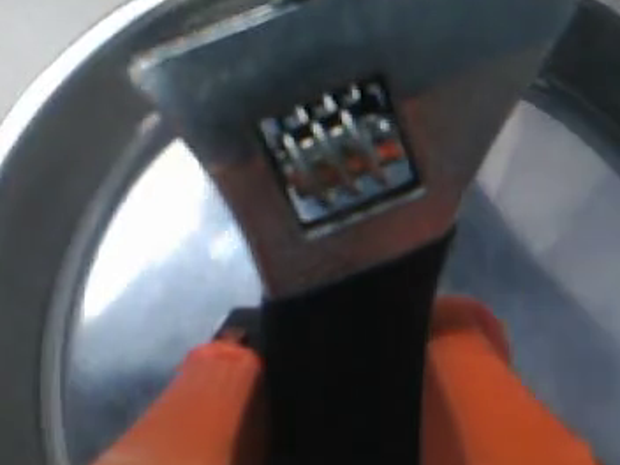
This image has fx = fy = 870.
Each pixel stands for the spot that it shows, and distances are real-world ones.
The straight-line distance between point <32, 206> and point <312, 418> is 17.3 cm.
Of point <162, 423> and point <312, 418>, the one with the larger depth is point <312, 418>.
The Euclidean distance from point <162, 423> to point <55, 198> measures 19.5 cm.
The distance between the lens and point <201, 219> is 27.2 cm.
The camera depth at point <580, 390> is 24.5 cm.
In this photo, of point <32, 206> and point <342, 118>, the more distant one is point <32, 206>.
